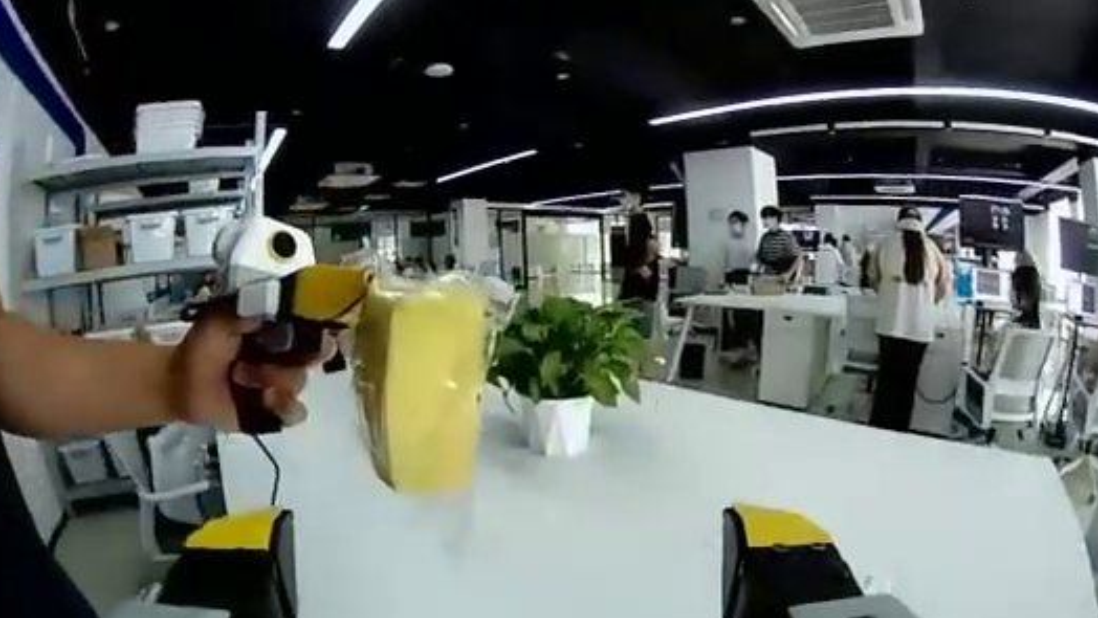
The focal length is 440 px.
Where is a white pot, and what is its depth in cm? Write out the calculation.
Location: (554, 422)
Endpoints: (526, 429), (590, 425)
Size in the image = sqrt((590 - 526)**2 + (429 - 425)**2) = 64 px
True size ~ 13.3 cm
Distance = focal length * true size / size in the image = 440 * 13.3 / 64 = 91.4 cm
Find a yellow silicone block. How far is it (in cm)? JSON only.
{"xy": [418, 361], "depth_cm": 15.8}
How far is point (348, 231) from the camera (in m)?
5.481
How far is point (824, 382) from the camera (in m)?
2.763
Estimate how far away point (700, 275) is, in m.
3.962
